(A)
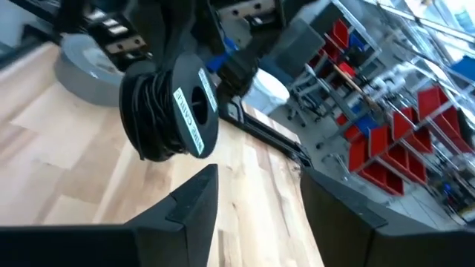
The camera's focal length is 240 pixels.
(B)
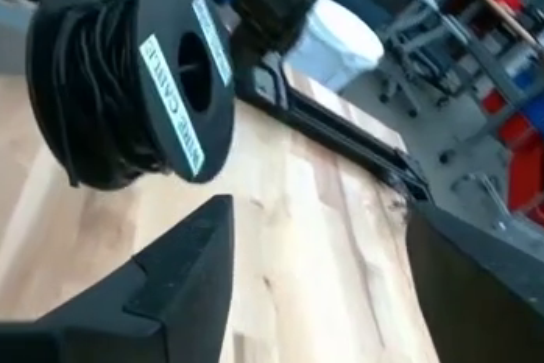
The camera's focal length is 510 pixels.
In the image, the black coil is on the left.
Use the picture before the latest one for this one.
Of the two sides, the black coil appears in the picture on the left.
